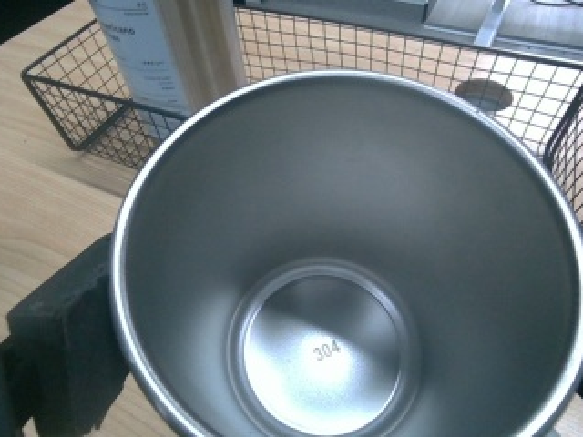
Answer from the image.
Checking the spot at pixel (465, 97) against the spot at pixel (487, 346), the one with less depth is the spot at pixel (487, 346).
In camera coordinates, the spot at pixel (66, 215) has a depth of 31 cm.
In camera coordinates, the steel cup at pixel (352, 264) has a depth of 11 cm.
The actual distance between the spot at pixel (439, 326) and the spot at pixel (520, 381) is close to 3 cm.
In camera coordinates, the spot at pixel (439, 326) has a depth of 9 cm.
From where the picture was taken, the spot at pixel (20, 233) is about 30 cm away.
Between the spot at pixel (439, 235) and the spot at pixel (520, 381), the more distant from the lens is the spot at pixel (439, 235).
